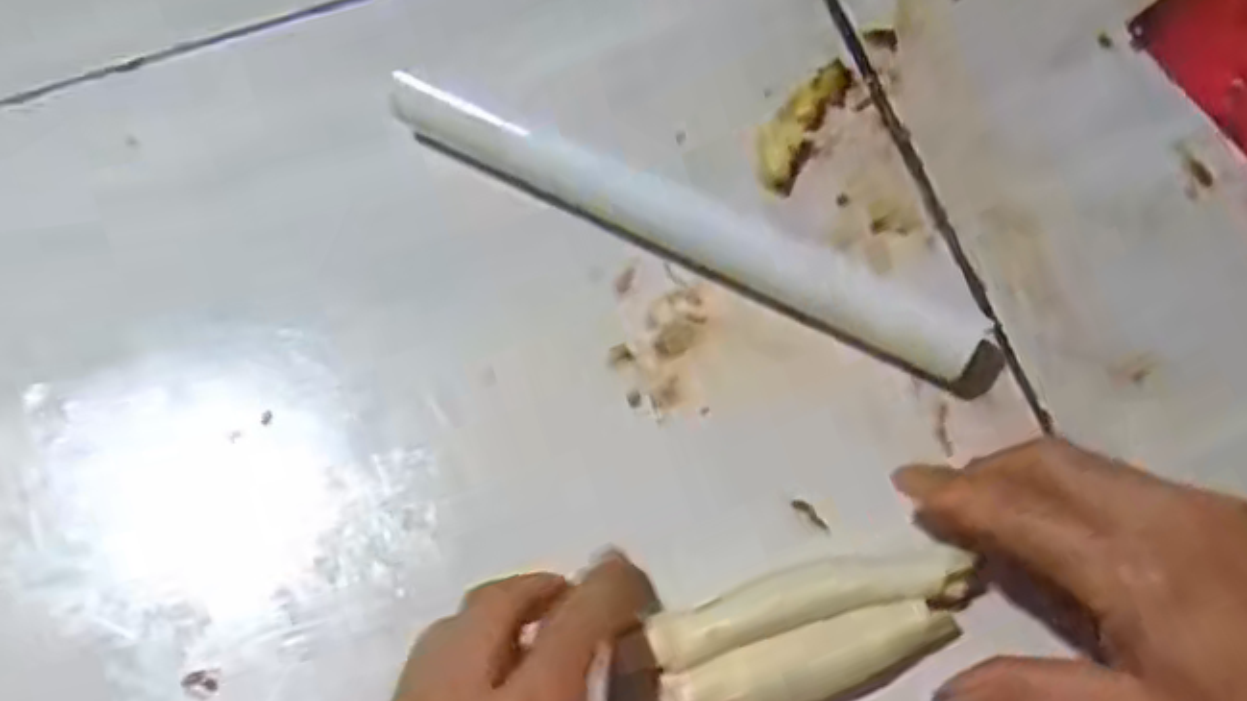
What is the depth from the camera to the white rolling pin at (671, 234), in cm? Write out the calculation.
Edges: (390, 87), (1001, 375)
True span parallel to the image plane ≈ 25.0 cm
Span in pixels = sqrt((1001 - 390)^2 + (375 - 87)^2) = 675 px
Focal length ≈ 1080 px
Depth = focal length * true span / span in pixels = 1080 * 25.0 / 675 = 40.0 cm
